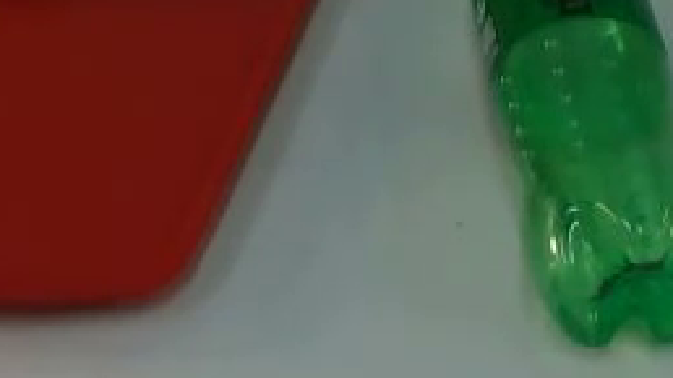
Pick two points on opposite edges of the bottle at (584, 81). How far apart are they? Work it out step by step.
Real size: about 5.7 cm
Opposite edges: (501, 110), (667, 54)
Size in the image = sqrt((667 - 501)^2 + (110 - 54)^2) = 175 px
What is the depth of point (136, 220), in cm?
53.3
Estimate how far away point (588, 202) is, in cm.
47.2
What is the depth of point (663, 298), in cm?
47.6
